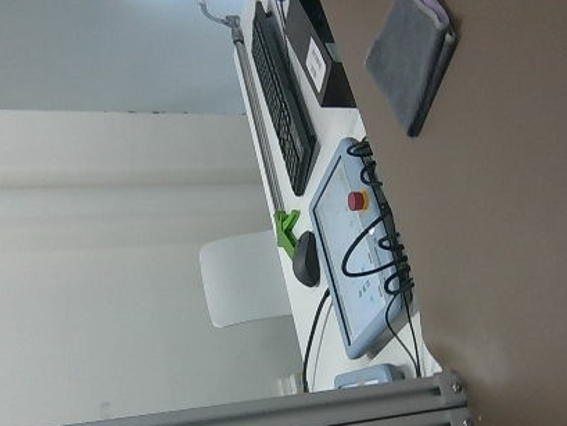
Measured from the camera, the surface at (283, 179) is 140.9 centimetres away.
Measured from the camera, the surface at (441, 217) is 61.0 centimetres away.
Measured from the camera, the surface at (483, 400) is 54.8 centimetres away.
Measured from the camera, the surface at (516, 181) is 50.2 centimetres away.
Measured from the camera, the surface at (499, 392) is 52.7 centimetres away.
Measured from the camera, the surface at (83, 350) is 251.6 centimetres away.
